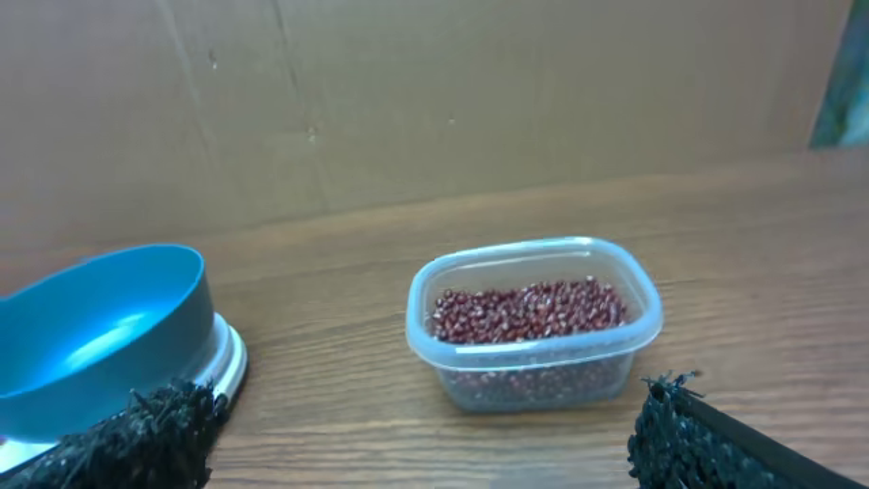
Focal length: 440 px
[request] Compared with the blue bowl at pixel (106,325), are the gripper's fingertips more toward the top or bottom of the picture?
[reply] Bottom.
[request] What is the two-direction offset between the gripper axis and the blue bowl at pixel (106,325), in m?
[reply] Left by 0.277 meters and down by 0.147 meters.
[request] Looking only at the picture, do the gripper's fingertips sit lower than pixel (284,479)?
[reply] No.
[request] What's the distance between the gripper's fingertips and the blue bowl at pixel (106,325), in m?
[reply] Approximately 0.392 meters.
